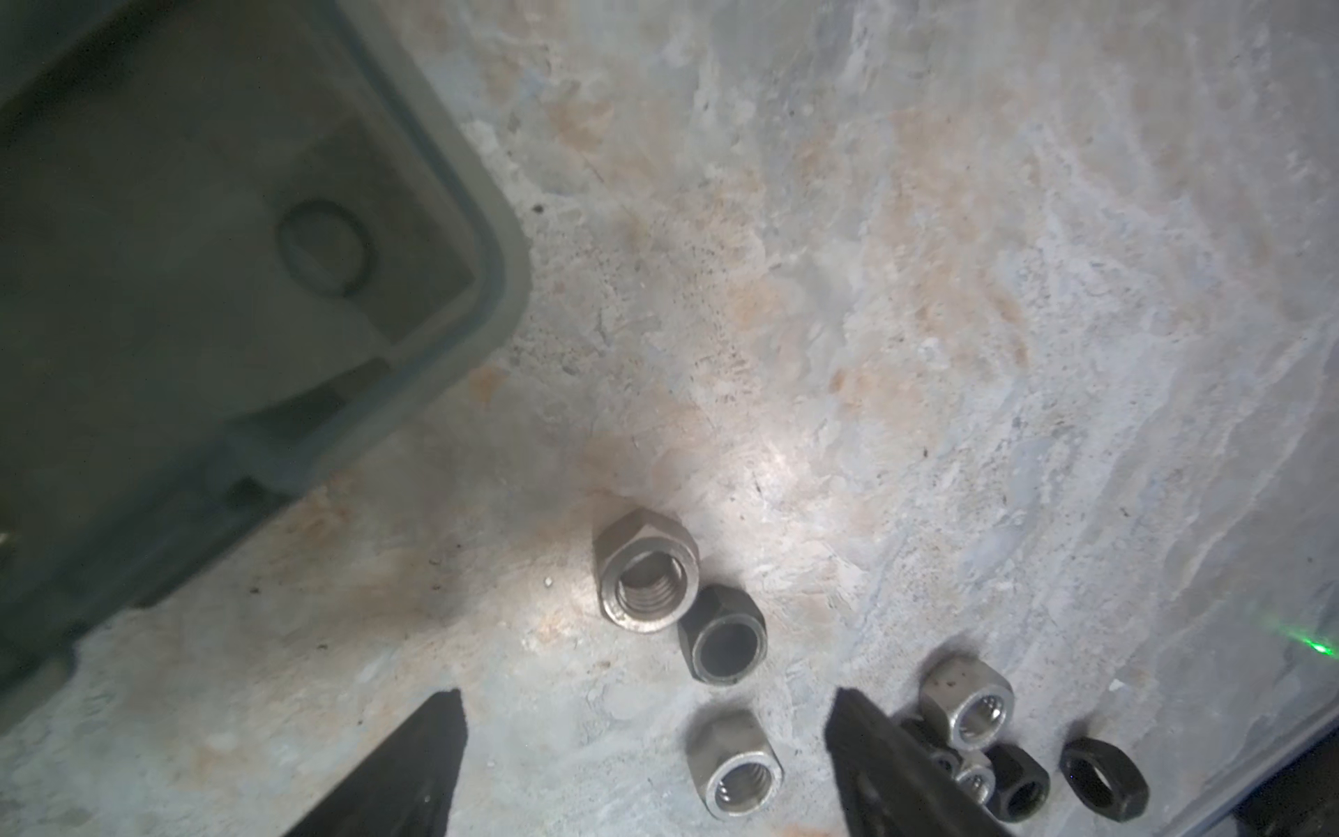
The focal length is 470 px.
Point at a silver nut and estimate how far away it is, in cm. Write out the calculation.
Position in the image: (644, 547)
Edge pixels: (598, 572), (698, 568)
Size in the image = √((698 - 598)² + (572 - 568)²) = 100 px
Real size ≈ 2.4 cm
Distance = focal length × real size / size in the image = 470 × 2.4 / 100 = 11.3 cm
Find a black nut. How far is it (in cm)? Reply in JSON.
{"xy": [1104, 777], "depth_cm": 17.2}
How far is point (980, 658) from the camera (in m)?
0.16
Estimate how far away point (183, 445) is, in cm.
8.7
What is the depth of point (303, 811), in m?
0.11
